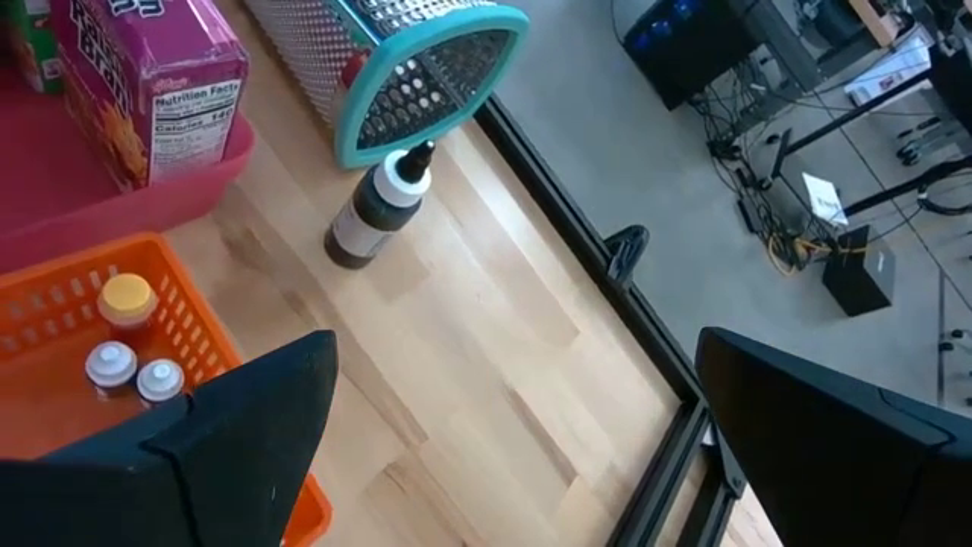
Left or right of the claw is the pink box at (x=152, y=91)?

Left.

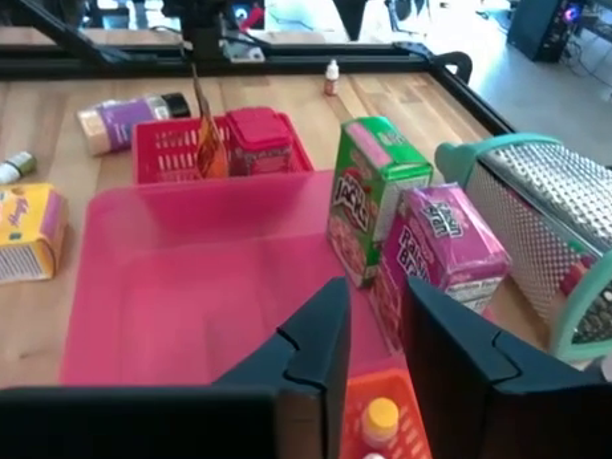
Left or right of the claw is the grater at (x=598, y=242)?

Right.

